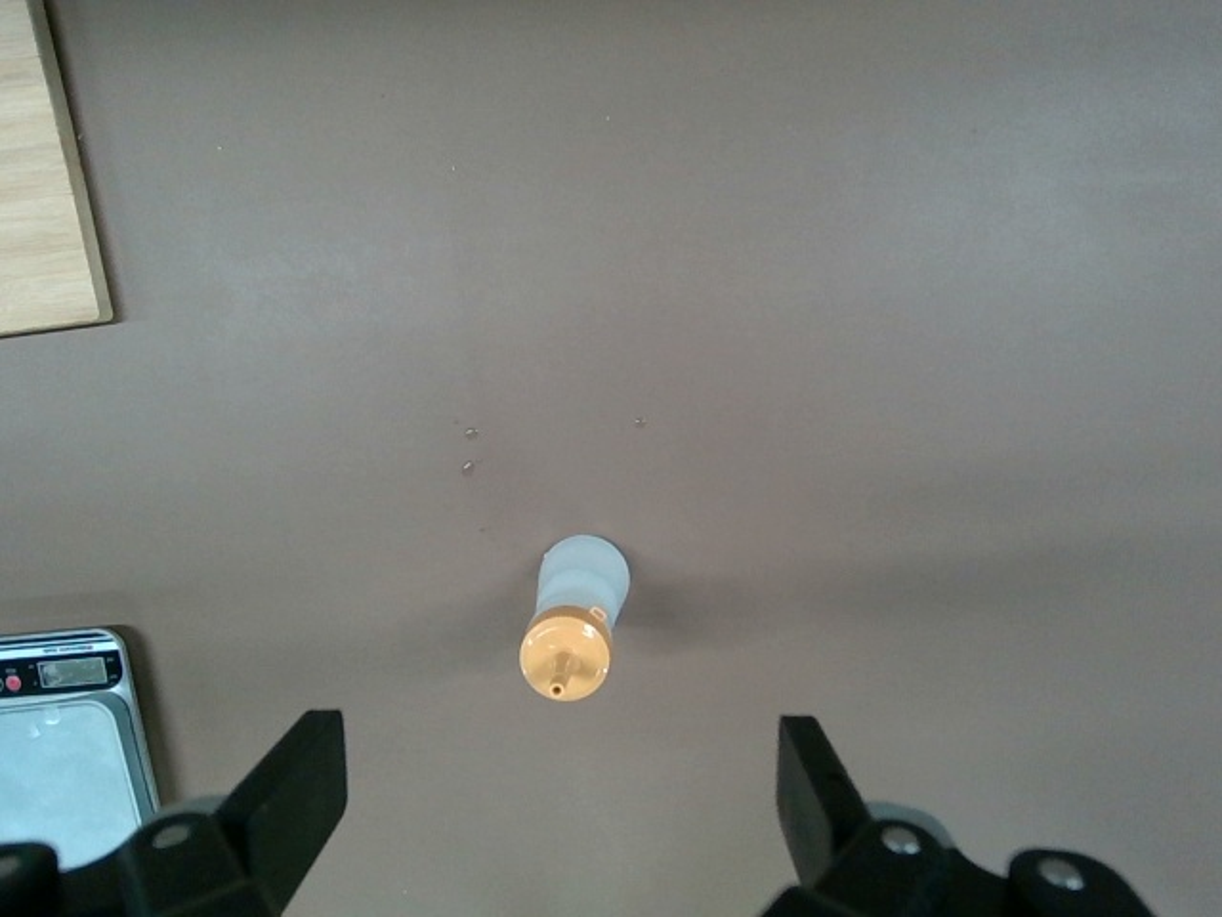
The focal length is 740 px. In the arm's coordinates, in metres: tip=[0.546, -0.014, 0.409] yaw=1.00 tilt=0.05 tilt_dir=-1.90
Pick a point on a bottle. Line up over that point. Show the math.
Bottle: at (571, 640)
Going straight down, the gripper lands at: (619, 471)
Offset right in the picture ≈ -0.024 m
Offset up in the picture ≈ -0.075 m
Picture right, in the arm's axes = (cos(yaw), sin(yaw)) = (cos(1.00), sin(1.00)) = (0.540, 0.841)
Picture up, in the arm's axes = (-sin(yaw), cos(yaw)) = (-0.841, 0.540)
Move = offset right × picture right + offset up × picture up = -0.024 × (0.540, 0.841) + (-0.075) × (-0.841, 0.540) = (0.050, -0.061) m
Goal = tip + move = (0.546, -0.014) + (0.050, -0.061) = (0.596, -0.075) m
Distance to move = √(0.050² + (-0.061)²) = 0.079 m
Already lined up (within 0.02 m)? 0.079 ≥ 0.02, so no
